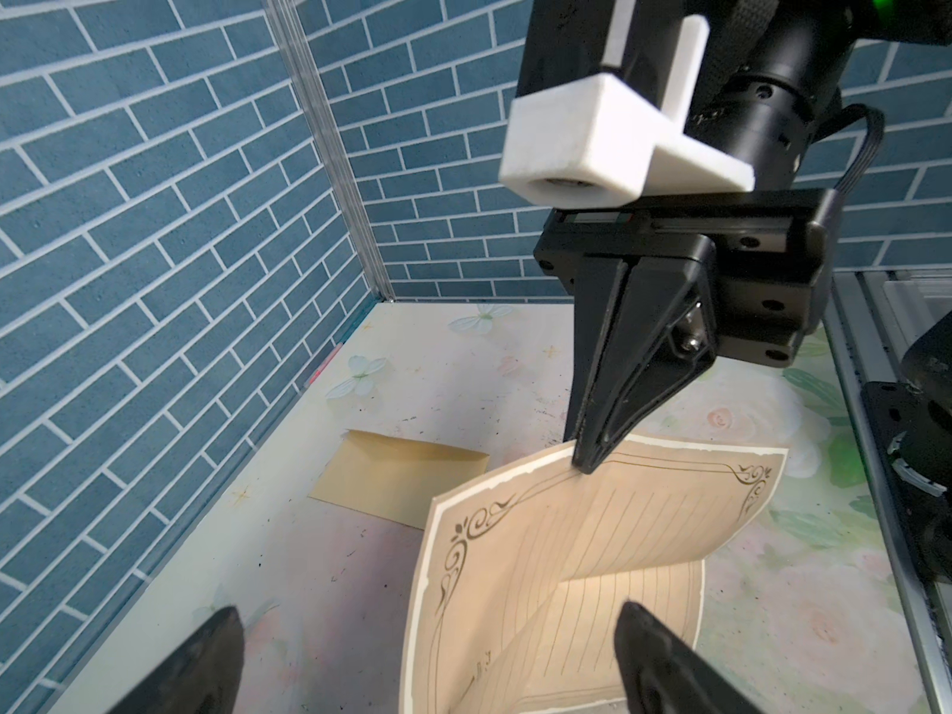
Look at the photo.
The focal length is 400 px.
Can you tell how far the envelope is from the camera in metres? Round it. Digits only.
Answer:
0.51
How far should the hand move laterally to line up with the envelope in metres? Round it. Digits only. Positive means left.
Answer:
0.03
